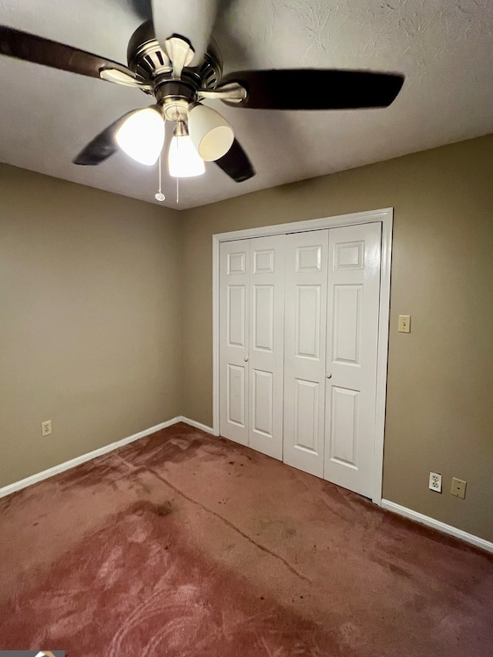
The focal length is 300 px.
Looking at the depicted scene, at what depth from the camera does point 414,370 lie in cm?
204

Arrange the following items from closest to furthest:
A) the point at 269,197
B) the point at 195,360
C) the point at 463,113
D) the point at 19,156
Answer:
the point at 463,113, the point at 19,156, the point at 269,197, the point at 195,360

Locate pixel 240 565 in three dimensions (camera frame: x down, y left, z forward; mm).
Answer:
(1273, 36, 1717)

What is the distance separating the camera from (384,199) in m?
2.05

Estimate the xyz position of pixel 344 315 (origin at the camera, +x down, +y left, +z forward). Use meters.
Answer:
(-0.10, -0.72, 2.29)

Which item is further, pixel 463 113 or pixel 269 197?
pixel 269 197

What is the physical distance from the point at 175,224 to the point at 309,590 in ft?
10.2

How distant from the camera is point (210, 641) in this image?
134 centimetres

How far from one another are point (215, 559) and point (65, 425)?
160cm

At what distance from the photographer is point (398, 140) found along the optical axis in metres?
1.73

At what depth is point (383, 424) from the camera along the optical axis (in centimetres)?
218

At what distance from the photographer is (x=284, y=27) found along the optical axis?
97cm

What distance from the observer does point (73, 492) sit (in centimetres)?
225

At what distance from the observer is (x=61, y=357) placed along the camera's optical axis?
2429 mm

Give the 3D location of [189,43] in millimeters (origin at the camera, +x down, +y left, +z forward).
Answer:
(-803, 162, 808)

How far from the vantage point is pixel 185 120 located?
1.03 metres

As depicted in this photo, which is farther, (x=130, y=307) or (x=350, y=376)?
(x=130, y=307)

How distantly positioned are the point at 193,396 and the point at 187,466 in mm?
883

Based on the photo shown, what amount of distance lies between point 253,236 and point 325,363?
1.26 m

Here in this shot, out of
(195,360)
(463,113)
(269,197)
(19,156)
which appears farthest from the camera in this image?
(195,360)

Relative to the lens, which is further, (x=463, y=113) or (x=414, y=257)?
(x=414, y=257)

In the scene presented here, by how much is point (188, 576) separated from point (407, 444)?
1.54 m

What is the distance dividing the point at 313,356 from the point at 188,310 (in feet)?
4.97
